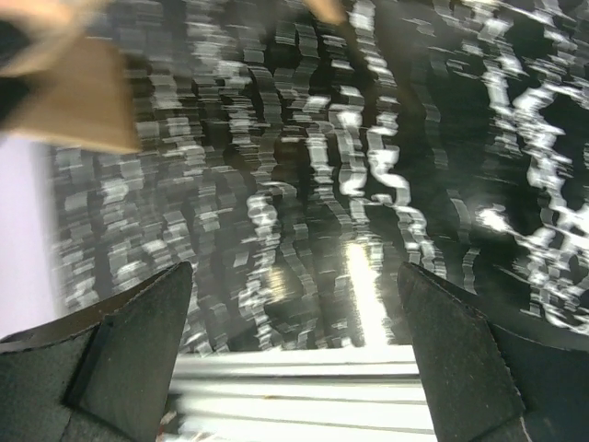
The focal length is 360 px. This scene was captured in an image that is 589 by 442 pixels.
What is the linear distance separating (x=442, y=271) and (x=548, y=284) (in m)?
0.09

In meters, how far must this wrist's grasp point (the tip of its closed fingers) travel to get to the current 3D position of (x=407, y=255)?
0.25

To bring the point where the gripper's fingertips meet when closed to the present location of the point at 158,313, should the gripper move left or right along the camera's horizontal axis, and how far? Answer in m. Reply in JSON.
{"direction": "left", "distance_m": 0.043}

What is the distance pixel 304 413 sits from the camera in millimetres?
441

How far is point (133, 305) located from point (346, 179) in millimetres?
331

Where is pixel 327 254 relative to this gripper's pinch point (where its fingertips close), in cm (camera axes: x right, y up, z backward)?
(3.6, -1.5, -27.2)

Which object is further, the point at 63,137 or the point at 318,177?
the point at 63,137

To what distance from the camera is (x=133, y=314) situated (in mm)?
99

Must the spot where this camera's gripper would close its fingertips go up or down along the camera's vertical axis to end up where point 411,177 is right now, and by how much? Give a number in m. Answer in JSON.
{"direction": "up", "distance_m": 0.068}

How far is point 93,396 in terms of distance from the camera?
7.9 centimetres

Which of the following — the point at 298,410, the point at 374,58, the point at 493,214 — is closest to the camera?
the point at 493,214

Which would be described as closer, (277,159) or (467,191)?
(467,191)

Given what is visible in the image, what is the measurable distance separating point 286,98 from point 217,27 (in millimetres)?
163

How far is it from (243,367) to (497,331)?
0.46m

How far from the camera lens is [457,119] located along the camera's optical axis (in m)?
0.35

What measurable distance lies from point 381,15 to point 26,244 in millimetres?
826

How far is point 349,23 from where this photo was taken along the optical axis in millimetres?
400

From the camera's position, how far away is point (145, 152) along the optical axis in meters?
0.58

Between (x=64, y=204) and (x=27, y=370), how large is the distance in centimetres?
76.7

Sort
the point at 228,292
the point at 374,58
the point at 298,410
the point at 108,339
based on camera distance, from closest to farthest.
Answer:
the point at 108,339, the point at 374,58, the point at 298,410, the point at 228,292

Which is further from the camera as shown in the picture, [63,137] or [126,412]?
[63,137]

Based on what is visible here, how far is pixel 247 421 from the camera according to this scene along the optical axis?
48.6 cm

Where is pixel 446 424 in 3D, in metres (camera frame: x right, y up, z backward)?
(0.043, -0.058, -0.104)

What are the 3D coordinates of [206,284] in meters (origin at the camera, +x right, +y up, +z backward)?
(-0.132, -0.086, -0.519)

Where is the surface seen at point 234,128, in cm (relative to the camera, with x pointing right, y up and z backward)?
(-8.6, 13.0, -48.6)

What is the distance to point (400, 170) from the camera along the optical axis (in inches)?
14.79

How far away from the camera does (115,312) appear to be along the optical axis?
9.3 cm
